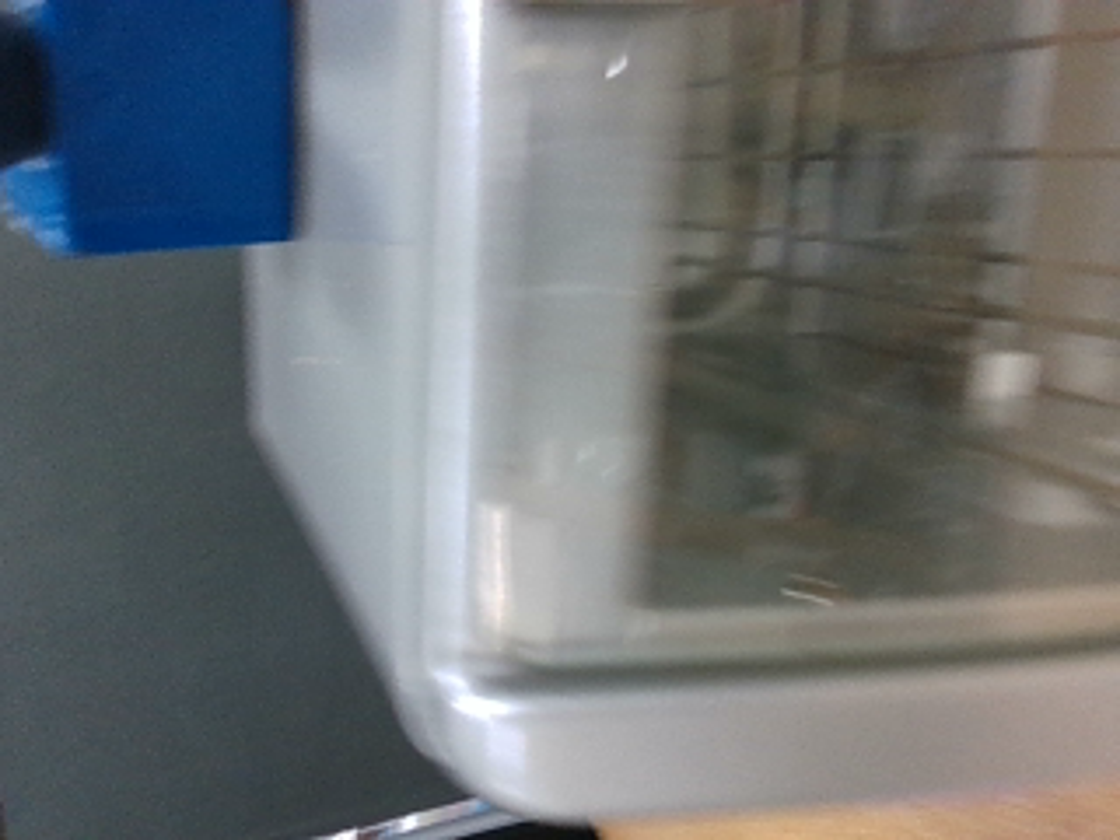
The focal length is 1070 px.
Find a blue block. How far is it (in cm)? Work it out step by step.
Location: (173, 131)
Opposite edges: (50, 126), (292, 126)
Size in pixels = 292 - 50 = 242 px
Actual size ≈ 3.6 cm
Depth = focal length * actual size / size in pixels = 1070 * 3.6 / 242 = 15.9 cm
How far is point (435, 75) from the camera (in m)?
0.116
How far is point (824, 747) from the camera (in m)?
0.134
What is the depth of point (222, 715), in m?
0.612
